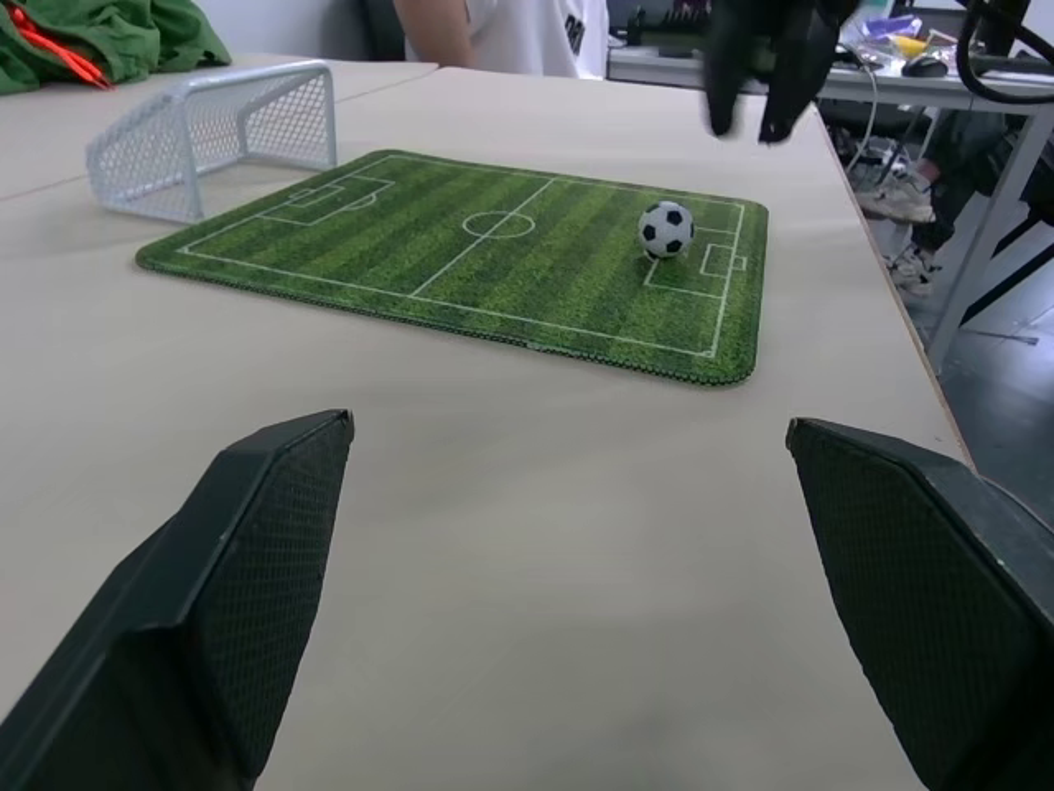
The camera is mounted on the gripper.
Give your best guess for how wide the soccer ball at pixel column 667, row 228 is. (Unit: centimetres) Probably around 2.1 cm.
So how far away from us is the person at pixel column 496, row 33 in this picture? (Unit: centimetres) Close to 101.7 cm.
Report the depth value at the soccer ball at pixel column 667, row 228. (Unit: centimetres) It's about 25.5 cm away.
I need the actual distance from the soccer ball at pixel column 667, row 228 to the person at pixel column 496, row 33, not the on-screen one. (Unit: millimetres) roughly 923 mm
